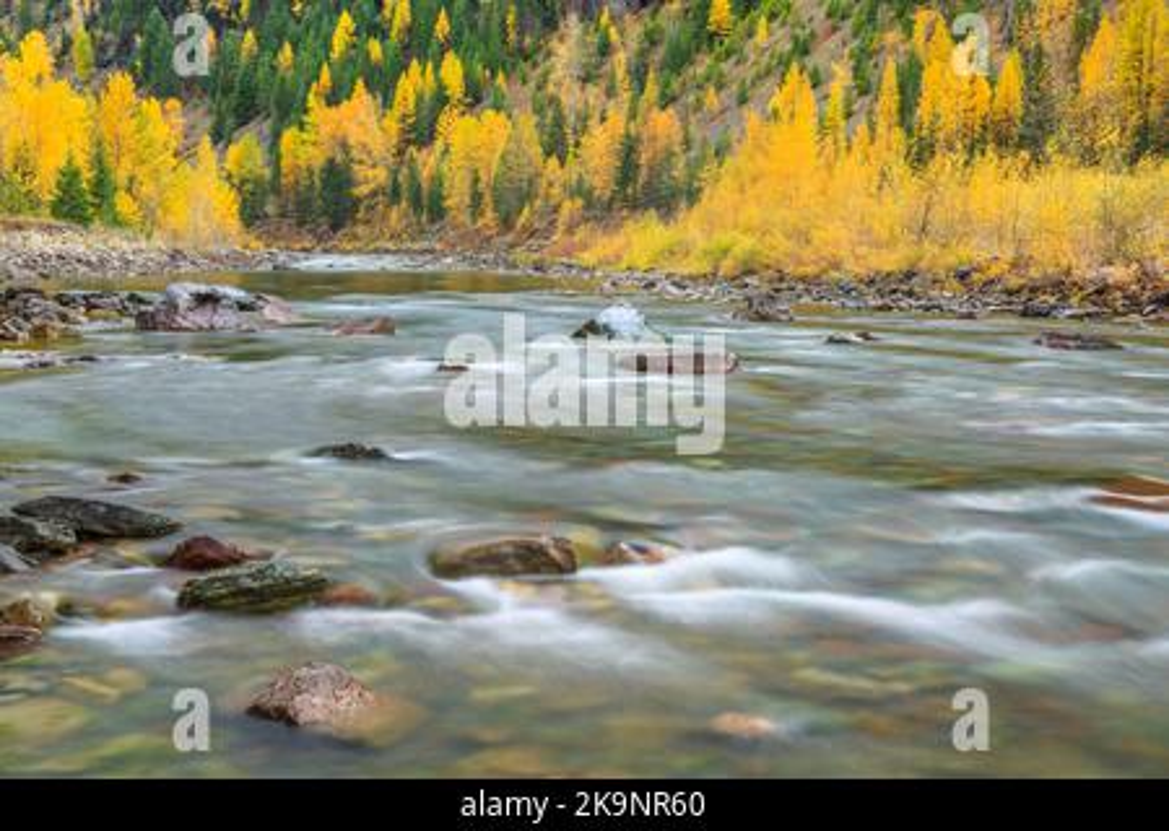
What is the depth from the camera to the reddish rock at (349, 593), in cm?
635.5
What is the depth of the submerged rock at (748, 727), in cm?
477.3
